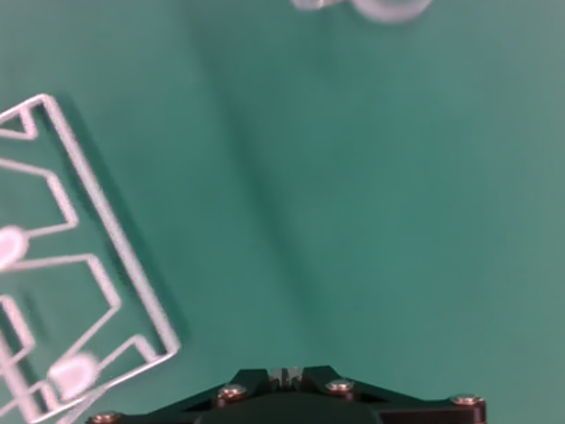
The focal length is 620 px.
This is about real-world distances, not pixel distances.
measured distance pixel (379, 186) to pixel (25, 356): 318 mm
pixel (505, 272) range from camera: 484 mm
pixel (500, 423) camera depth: 493 mm
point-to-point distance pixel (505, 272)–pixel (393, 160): 125 mm
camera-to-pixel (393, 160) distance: 484 mm
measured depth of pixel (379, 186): 486 mm
